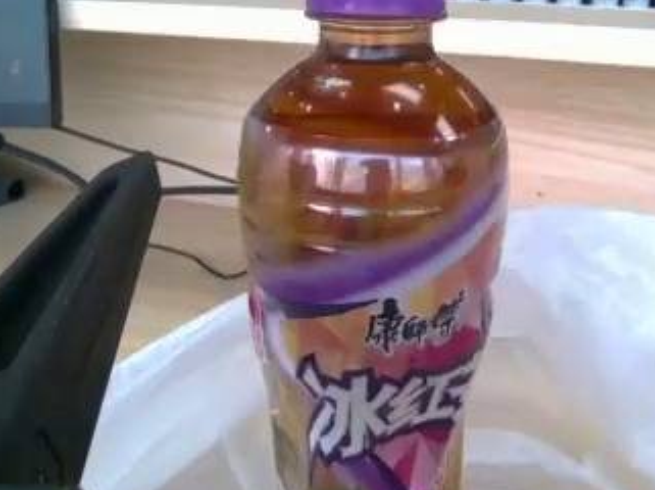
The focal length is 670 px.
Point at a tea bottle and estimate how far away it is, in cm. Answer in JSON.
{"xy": [376, 239], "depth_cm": 12.2}
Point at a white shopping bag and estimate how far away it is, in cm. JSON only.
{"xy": [645, 339], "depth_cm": 20.1}
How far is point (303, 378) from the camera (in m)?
0.139
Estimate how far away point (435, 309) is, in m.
0.129
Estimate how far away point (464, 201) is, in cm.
12.4
